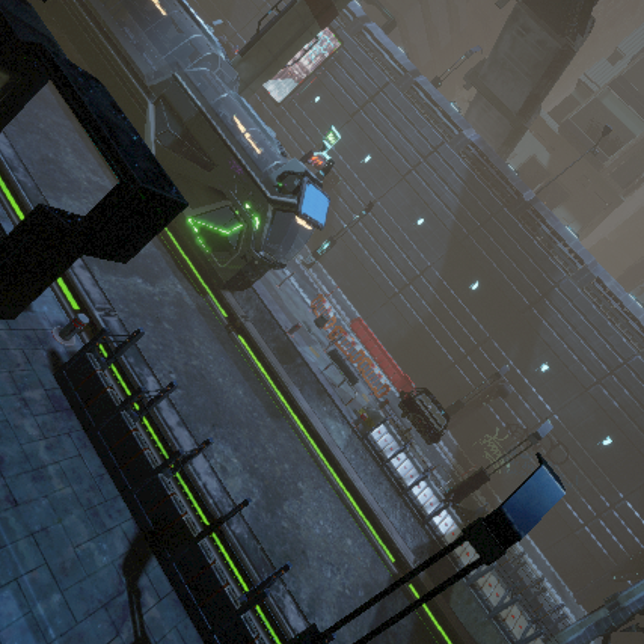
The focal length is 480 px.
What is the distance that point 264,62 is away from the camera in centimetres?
2210

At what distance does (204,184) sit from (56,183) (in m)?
4.49

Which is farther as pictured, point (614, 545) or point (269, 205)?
point (614, 545)

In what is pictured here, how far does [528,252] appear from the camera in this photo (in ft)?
97.1

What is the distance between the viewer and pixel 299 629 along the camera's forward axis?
387 inches

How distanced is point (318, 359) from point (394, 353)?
528 inches

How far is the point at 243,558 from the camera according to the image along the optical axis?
32.7 feet

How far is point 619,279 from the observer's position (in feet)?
178

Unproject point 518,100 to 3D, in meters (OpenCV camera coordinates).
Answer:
(13.90, -15.69, 32.23)

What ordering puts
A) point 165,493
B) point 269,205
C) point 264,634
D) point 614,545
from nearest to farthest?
point 165,493, point 264,634, point 269,205, point 614,545

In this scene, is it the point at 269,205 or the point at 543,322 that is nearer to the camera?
the point at 269,205

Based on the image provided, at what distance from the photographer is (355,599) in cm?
1326

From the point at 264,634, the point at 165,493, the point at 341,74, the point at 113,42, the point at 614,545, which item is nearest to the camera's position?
the point at 165,493

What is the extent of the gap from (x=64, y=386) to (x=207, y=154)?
11.1m

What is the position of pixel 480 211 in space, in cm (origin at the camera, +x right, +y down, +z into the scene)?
(1047, -728, 3060)

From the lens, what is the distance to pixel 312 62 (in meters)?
34.7

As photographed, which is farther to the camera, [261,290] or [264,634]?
[261,290]

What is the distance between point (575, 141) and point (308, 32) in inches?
1338

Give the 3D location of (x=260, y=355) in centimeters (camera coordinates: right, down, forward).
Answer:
(-214, 113, 1756)

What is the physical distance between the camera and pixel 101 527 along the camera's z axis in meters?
7.52

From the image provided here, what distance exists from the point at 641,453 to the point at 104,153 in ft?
104

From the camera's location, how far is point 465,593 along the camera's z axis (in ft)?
55.1

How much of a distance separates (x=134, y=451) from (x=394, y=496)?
11.8 m
